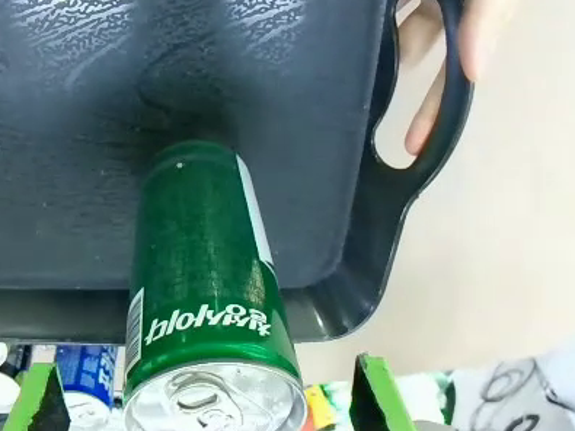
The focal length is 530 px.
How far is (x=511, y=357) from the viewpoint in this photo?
0.630m

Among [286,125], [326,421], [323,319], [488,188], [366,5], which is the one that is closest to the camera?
[366,5]

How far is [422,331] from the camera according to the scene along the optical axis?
567 mm

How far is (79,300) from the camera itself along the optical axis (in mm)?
278

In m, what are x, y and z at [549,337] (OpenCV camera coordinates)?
(0.345, 0.157, 0.625)

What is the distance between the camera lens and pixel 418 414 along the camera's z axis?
2.369ft

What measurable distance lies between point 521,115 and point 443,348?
0.933 ft

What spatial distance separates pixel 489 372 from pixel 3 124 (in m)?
2.292

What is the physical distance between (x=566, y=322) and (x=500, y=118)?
332 mm

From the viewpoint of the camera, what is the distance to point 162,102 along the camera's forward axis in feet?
0.776

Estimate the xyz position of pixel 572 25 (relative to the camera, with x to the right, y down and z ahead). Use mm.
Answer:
(259, -165, 406)

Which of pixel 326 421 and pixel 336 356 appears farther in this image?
pixel 326 421

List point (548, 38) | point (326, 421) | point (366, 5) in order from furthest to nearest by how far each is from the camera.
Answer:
point (326, 421) > point (548, 38) > point (366, 5)

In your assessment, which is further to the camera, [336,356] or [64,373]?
[336,356]

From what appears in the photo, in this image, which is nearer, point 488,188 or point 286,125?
point 286,125

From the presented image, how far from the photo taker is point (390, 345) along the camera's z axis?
56.9 cm

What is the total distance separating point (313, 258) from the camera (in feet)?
0.979

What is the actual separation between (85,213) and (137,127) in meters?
0.056

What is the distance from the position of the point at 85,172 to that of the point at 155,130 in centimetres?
4.2

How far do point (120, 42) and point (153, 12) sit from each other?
2.0cm

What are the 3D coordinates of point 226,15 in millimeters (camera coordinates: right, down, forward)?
(-25, -88, 221)

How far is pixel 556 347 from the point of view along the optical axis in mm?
641

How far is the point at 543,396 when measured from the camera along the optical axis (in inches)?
94.36
